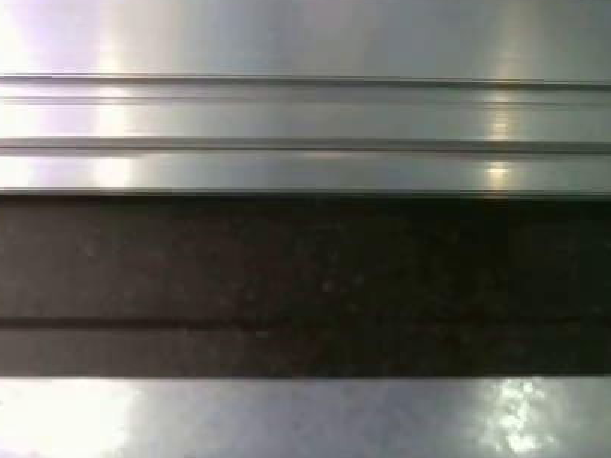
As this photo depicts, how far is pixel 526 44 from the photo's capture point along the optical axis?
0.711ft

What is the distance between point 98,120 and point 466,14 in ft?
0.447

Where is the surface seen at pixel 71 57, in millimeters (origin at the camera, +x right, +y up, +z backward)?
(-82, 60, -208)

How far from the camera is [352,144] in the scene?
214mm

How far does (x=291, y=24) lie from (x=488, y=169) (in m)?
0.087

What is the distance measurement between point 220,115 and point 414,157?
71 mm

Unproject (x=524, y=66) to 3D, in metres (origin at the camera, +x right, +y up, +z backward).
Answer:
(0.079, 0.058, -0.217)

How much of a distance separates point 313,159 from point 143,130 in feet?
0.202

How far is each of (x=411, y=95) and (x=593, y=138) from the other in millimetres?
68

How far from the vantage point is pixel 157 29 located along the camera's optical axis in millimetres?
209

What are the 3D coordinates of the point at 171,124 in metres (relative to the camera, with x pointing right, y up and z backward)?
(-0.048, 0.037, -0.211)

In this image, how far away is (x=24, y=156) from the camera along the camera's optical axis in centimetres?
20.8

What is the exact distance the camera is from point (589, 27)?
0.218 m

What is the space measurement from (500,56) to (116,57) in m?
0.137

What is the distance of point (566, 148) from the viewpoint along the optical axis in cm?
21.8

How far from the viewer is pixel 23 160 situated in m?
0.208

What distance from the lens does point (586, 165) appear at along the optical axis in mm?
218

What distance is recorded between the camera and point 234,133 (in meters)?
0.213
